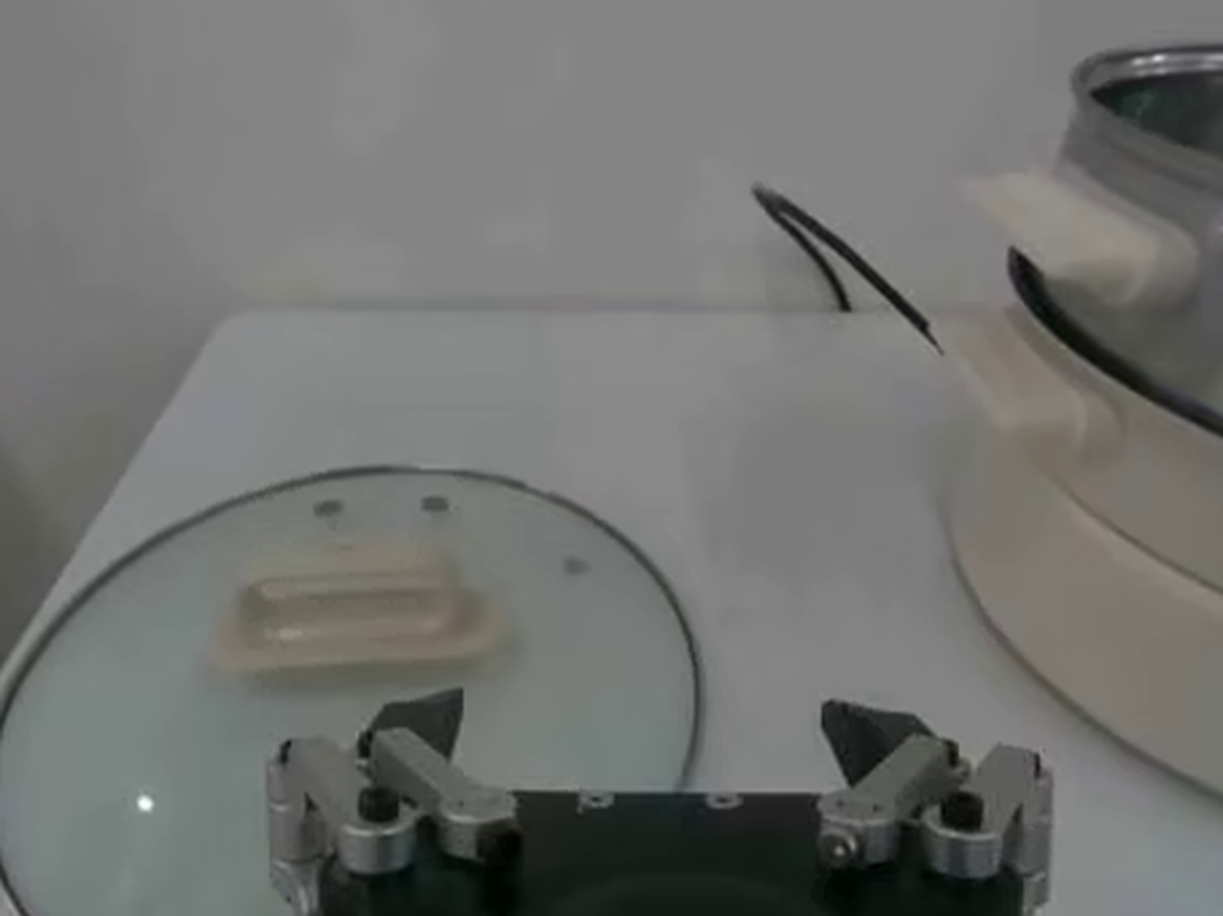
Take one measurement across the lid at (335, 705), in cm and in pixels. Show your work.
Real span ≈ 28.2 cm
Edge pixels: (4, 887), (630, 544)
Span in pixels = sqrt((630 - 4)^2 + (887 - 544)^2) = 714 px
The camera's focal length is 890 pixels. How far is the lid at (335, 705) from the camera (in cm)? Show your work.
Distance = focal length * real span / span in pixels = 890 * 28.2 / 714 = 35.2 cm
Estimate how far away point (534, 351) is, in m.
0.598
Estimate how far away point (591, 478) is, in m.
0.493
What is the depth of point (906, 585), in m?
0.436
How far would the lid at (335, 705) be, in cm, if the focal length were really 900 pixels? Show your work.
Distance = focal length * real span / span in pixels = 900 * 28.2 / 714 = 35.5 cm
